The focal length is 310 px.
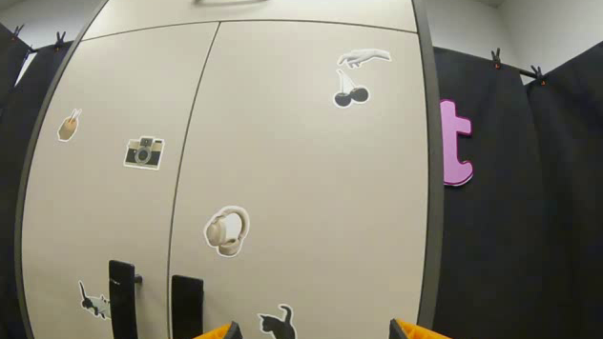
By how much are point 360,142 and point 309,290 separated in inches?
6.84

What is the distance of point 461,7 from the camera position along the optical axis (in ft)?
5.219

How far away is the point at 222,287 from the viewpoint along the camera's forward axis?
27.0 centimetres

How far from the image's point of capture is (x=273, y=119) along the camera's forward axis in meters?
0.314

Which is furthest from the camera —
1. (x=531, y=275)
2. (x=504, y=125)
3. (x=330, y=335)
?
(x=504, y=125)

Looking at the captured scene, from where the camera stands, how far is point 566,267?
21.83 inches

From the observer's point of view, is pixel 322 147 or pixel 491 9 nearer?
pixel 322 147

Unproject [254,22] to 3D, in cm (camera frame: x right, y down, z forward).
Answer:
(-6.3, -21.9, 35.5)

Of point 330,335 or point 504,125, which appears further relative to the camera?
point 504,125

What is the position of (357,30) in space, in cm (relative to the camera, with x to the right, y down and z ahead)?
(6.9, -20.1, 34.8)

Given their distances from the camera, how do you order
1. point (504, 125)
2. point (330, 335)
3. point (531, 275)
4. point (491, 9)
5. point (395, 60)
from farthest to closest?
point (491, 9) > point (504, 125) > point (531, 275) > point (395, 60) > point (330, 335)

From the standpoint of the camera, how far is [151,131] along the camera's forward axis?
0.313 m

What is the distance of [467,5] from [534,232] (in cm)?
181.5

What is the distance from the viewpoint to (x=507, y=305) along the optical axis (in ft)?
2.188

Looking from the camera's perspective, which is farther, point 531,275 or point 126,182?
point 531,275

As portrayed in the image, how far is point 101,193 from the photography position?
0.967 ft

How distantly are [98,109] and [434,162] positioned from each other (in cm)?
40.8

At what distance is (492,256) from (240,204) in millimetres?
797

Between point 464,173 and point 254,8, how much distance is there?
30.58 inches

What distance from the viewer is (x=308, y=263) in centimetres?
27.4

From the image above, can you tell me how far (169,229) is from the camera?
0.285 m

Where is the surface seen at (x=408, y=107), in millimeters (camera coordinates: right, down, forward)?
(117, -79, 314)

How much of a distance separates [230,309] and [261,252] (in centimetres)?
7.3
